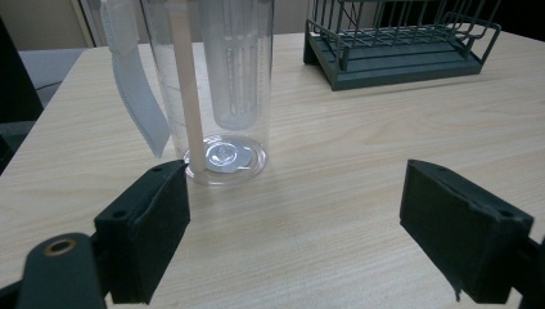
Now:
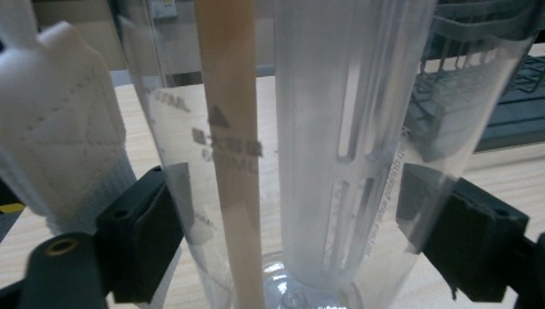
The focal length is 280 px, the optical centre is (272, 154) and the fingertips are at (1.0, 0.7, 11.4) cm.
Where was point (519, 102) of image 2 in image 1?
[394, 56]
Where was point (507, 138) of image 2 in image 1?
[379, 78]
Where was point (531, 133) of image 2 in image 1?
[397, 75]
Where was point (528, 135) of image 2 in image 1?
[395, 77]
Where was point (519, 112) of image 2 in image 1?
[392, 62]
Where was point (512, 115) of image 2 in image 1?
[387, 63]
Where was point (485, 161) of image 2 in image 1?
[364, 92]
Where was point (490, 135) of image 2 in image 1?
[371, 76]
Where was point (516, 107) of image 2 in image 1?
[391, 59]
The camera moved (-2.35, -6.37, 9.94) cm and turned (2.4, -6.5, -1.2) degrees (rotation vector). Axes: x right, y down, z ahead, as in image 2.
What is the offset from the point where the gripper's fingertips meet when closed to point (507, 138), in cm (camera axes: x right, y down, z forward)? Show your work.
Same point in image 1: (379, 78)
Lens distortion: small
Corrected for the turn = (379, 78) rotated by (-2.4, 6.5, 1.2) degrees = (417, 90)
Disparity in x = 417 - 507 = -90 px
Pixels from centre = 417 - 272 = 145 px
Depth = (focal length * move right - pixels from centre * move ahead) / disparity = (280 * (-2.35) - 145 * 9.94) / (-90) = (-658 - 1441.3) / (-90) = -2099.3 / (-90) = 23.3 cm
Right of the camera ~ 19.7 cm
Down from the camera ~ -1.4 cm
From the fingertips = (right, down, depth) - fingertips = (19.7, -1.4, 23.3) - (1.0, 0.7, 11.4) = (18.7, -2.1, 11.9) cm
Between the fingers? no
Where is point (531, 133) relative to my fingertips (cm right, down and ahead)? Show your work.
Same point in image 1: (397, 75)
Lens distortion: small
Corrected for the turn = (397, 75) rotated by (-2.4, 6.5, 1.2) degrees = (437, 86)
Disparity in x = 437 - 531 = -94 px
Pixels from centre = 437 - 272 = 165 px
Depth = (focal length * move right - pixels from centre * move ahead) / disparity = (280 * (-2.35) - 165 * 9.94) / (-94) = (-658 - 1640.1) / (-94) = -2298.1 / (-94) = 24.4 cm
Right of the camera ~ 22.8 cm
Down from the camera ~ -1.9 cm
From the fingertips = (right, down, depth) - fingertips = (22.8, -1.9, 24.4) - (1.0, 0.7, 11.4) = (21.8, -2.6, 13.0) cm
Between the fingers? no
